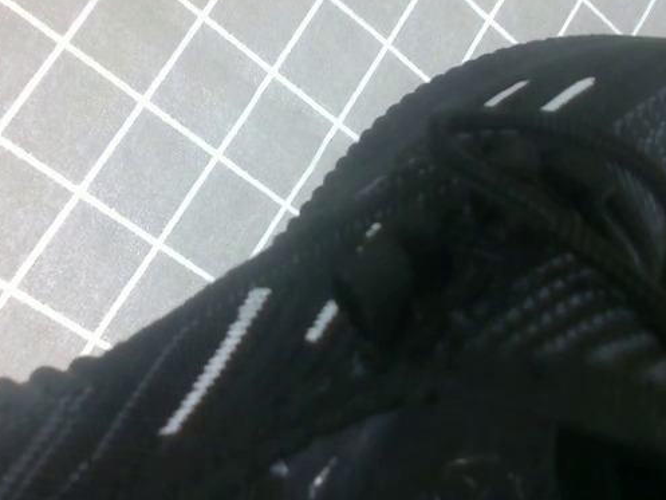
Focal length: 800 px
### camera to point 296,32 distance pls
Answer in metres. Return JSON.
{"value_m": 0.375}

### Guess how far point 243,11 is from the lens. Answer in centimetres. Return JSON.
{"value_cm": 36.5}

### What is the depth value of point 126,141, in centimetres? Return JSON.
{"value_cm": 34.1}

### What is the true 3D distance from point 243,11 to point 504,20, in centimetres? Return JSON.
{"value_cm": 14.0}

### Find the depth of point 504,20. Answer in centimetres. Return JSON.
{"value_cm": 42.0}

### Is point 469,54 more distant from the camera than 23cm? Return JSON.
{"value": true}

